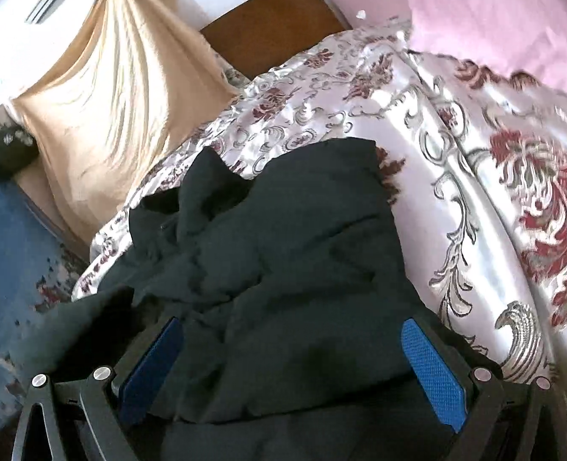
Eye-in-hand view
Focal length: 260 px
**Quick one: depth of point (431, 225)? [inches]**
7.0

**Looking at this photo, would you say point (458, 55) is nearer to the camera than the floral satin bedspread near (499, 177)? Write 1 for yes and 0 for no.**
0

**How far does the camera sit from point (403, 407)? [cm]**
9.4

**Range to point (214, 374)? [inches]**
5.9

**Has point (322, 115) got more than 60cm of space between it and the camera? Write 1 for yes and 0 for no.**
0

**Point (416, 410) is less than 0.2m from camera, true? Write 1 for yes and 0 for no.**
1

